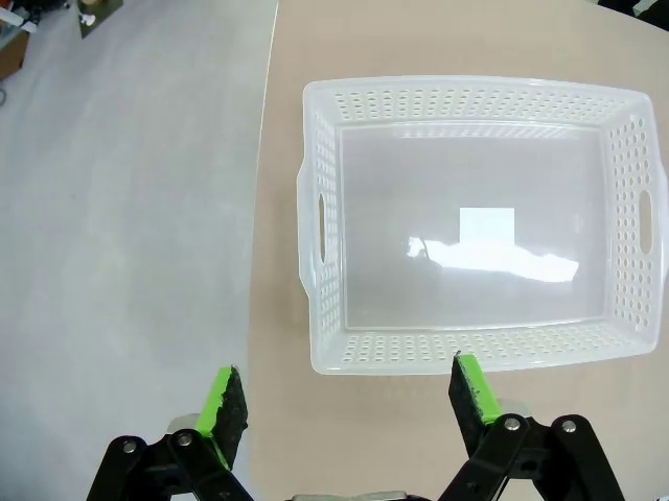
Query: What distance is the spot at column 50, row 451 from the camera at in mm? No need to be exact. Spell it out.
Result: one thousand four hundred seventy-three millimetres
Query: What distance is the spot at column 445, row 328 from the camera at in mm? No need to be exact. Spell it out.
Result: three hundred twenty-three millimetres
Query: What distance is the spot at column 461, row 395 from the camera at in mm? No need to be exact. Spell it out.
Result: one hundred fourteen millimetres
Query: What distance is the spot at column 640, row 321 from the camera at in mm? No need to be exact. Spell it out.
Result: two hundred forty-five millimetres
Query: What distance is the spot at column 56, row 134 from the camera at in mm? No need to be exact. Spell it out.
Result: one thousand three hundred thirty-one millimetres
